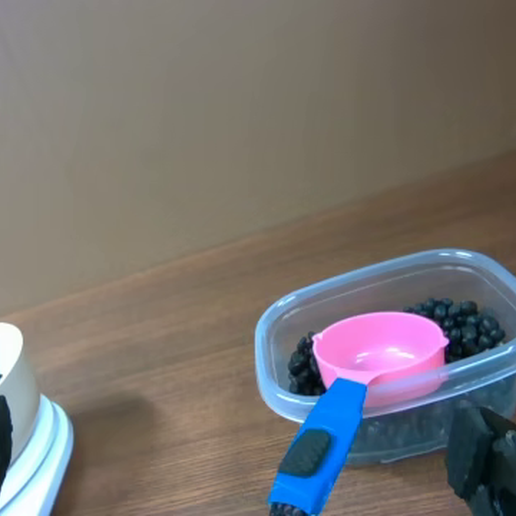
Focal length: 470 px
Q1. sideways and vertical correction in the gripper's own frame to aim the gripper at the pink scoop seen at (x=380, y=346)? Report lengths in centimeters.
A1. 9.0 cm to the right, 10.4 cm down.

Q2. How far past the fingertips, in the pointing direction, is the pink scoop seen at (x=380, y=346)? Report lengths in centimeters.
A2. About 17.6 cm.

